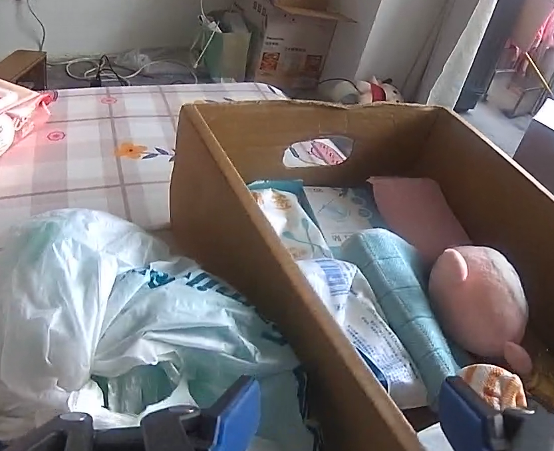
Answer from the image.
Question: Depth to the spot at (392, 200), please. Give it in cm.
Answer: Around 47.9 centimeters

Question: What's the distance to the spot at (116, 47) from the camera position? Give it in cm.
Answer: Around 188.3 centimeters

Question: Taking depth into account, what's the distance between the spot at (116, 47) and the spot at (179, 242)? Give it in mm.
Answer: Around 1750 millimeters

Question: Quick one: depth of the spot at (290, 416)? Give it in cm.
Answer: Around 22.4 centimeters

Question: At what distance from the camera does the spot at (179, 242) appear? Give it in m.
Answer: Around 0.412 meters

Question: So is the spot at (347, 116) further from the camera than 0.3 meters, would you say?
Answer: Yes

